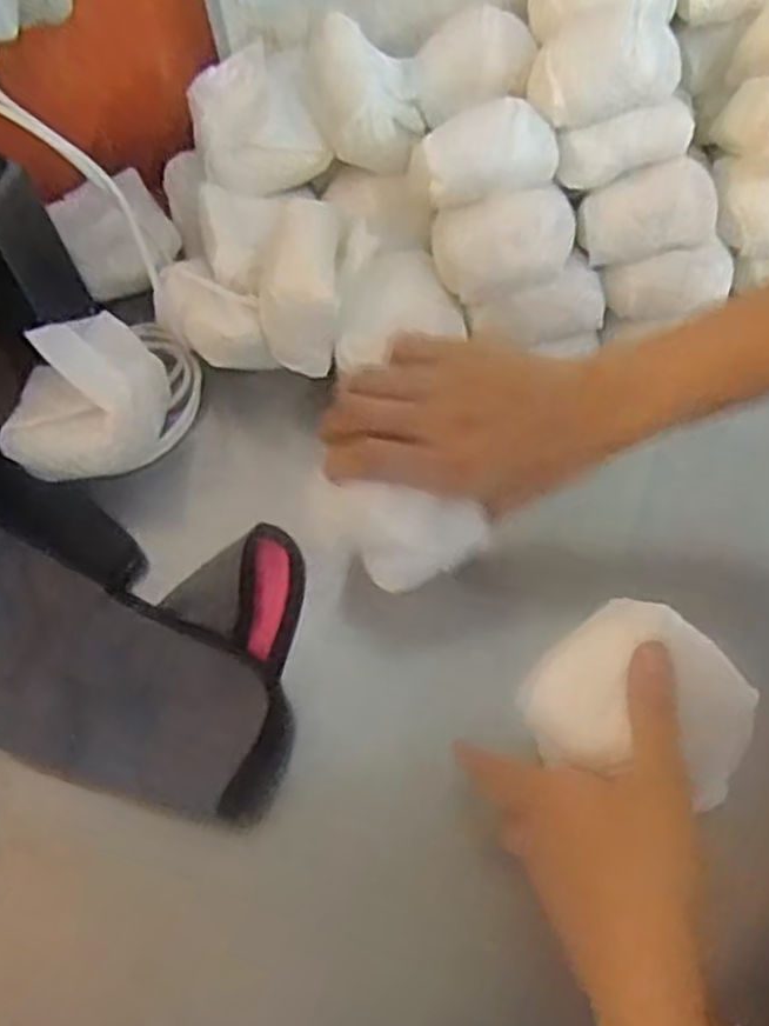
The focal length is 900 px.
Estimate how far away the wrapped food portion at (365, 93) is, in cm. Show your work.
Opposite edges: (330, 12), (390, 174)
True size ≈ 10.3 cm
Apparent size = sqrt((390 - 330)^2 + (174 - 12)^2) = 173 px
Depth = focal length * true size / apparent size = 900 * 10.3 / 173 = 53.6 cm
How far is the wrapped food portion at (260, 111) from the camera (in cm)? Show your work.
Opposite edges: (233, 54), (278, 194)
True size ≈ 9.1 cm
Apparent size = sqrt((278 - 233)^2 + (194 - 54)^2) = 147 px
Depth = focal length * true size / apparent size = 900 * 9.1 / 147 = 55.7 cm
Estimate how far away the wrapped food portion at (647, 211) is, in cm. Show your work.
Opposite edges: (577, 230), (717, 195)
True size ≈ 8.3 cm
Apparent size = sqrt((717 - 577)^2 + (230 - 195)^2) = 144 px
Depth = focal length * true size / apparent size = 900 * 8.3 / 144 = 51.9 cm
